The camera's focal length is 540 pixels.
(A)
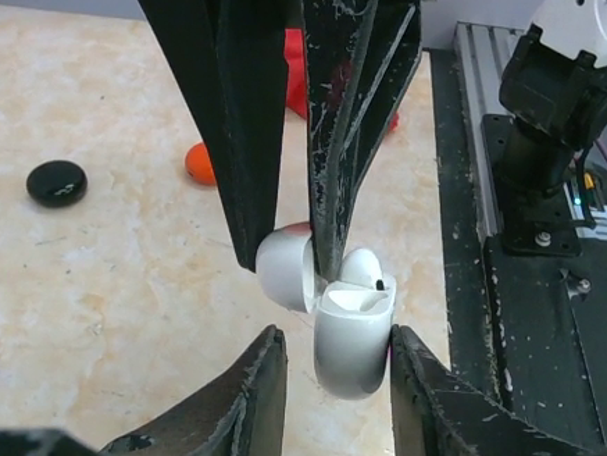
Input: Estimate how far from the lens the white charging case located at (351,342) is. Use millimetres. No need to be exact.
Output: 132 mm
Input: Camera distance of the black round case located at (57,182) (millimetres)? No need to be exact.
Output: 484 mm
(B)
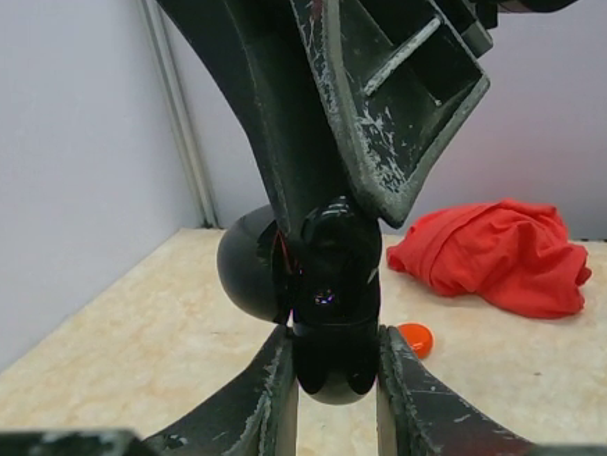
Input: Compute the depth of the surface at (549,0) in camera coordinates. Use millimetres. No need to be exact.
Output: 248 mm
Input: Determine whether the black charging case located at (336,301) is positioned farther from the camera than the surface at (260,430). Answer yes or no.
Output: yes
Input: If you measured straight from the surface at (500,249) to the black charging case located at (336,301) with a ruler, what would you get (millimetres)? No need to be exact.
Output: 531 mm
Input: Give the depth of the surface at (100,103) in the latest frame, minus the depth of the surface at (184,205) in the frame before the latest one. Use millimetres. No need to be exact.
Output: 326 mm
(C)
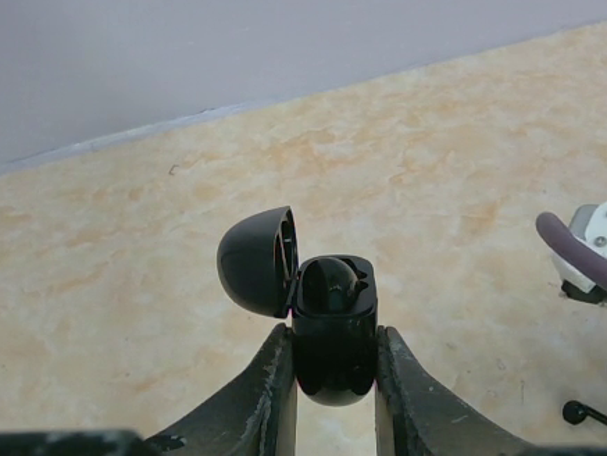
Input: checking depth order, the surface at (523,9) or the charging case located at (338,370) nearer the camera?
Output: the charging case located at (338,370)
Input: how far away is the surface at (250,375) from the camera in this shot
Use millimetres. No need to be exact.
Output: 107 mm
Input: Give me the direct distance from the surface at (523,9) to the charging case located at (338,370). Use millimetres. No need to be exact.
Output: 664 mm
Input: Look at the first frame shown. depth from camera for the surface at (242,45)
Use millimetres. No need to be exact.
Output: 142 mm
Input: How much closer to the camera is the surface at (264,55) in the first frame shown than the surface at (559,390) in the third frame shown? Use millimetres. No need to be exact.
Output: 213 mm
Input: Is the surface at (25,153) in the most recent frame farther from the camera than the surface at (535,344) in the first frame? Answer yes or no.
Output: yes
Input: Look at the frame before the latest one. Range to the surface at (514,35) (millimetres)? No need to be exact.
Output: 706 mm
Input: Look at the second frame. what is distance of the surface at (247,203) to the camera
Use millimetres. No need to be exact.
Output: 1014 mm
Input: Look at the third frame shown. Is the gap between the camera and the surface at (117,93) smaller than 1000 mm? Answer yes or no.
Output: yes
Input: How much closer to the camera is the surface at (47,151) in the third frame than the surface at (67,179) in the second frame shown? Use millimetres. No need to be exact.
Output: 152 mm
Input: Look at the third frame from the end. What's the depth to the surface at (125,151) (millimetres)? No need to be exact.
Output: 544 mm
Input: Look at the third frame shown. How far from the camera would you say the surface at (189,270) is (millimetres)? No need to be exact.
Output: 488 mm
